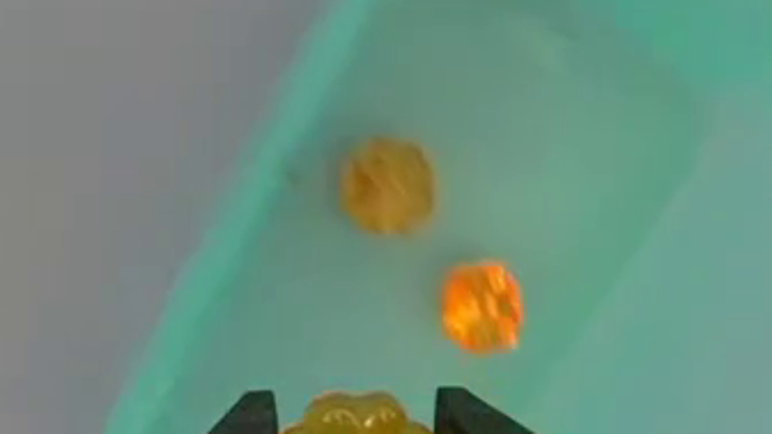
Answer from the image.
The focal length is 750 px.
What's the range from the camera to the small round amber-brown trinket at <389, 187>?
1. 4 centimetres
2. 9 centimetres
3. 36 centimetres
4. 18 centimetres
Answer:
4. 18 centimetres
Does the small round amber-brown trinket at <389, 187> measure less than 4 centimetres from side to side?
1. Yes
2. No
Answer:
1. Yes
